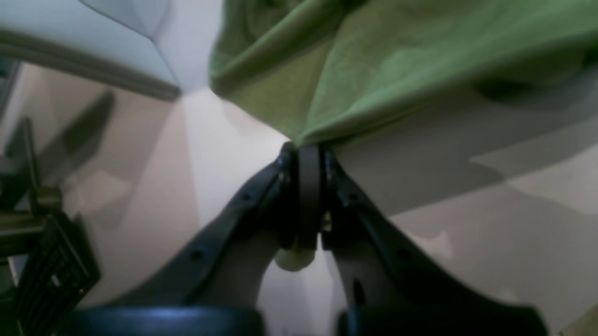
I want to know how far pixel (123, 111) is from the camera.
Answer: 40.9 cm
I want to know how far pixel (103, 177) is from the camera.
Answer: 43.1 cm
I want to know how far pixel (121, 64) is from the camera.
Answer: 26.9 cm
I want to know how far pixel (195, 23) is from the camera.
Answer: 32.7 cm
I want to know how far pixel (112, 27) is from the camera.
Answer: 29.7 cm
